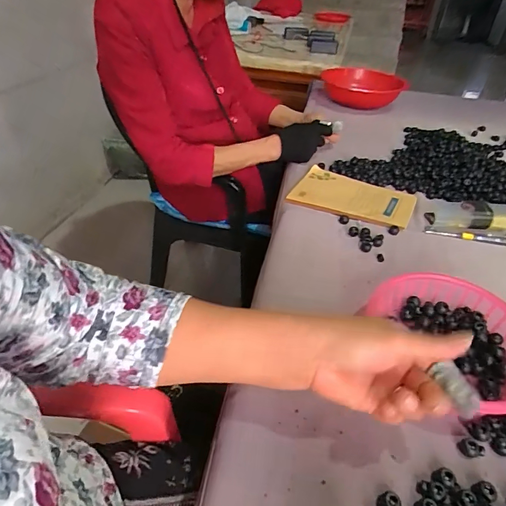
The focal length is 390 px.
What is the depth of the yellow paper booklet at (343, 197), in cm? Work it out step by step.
Edges: (297, 182), (413, 213)
Physical size ≈ 21.7 cm
Size in pixels = √((413 - 297)² + (213 - 182)²) = 120 px
Distance = focal length · physical size / size in pixels = 390 · 21.7 / 120 = 70.5 cm
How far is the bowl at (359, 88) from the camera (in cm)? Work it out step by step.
Edges: (320, 75), (408, 86)
Physical size ≈ 26.2 cm
Size in pixels = √((408 - 320)² + (86 - 75)²) = 89 px
Distance = focal length · physical size / size in pixels = 390 · 26.2 / 89 = 114.8 cm
